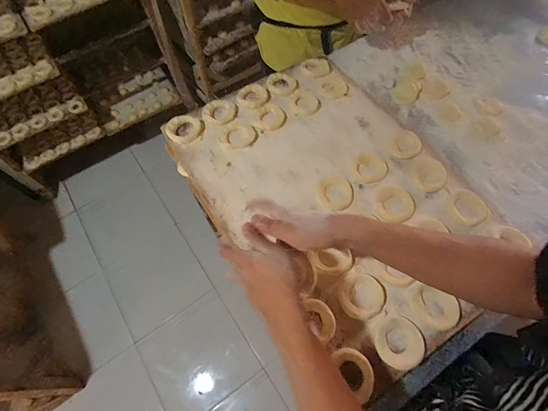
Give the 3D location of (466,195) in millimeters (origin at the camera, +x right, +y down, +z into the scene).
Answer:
(342, -17, 549)

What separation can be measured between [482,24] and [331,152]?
595mm

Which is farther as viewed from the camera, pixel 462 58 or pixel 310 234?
pixel 462 58

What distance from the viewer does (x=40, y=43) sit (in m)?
1.268

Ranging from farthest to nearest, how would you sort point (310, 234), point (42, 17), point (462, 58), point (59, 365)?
point (59, 365), point (42, 17), point (462, 58), point (310, 234)

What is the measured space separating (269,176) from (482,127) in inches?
18.25

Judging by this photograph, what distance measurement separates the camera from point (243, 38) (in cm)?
160.0

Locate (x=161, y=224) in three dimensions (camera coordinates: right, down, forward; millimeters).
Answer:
(-686, 117, 1880)

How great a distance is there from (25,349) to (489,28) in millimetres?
2046

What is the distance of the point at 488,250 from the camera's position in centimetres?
36.1

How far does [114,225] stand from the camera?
177.0 centimetres

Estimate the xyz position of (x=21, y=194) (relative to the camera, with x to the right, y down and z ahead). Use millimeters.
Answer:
(-1261, -56, 1543)

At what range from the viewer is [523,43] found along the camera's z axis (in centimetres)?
78.0

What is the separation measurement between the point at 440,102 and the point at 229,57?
1.263m

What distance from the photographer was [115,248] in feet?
5.730

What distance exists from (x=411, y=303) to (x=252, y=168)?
0.355 m

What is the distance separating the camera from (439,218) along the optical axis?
1.741 ft

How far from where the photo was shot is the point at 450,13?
801 millimetres

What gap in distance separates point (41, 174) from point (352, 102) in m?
1.715

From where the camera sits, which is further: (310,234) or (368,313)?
(368,313)

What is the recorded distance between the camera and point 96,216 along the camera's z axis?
173.3 centimetres

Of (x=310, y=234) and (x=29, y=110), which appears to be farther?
(x=29, y=110)

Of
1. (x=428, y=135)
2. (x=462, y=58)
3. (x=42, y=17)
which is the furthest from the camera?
(x=42, y=17)
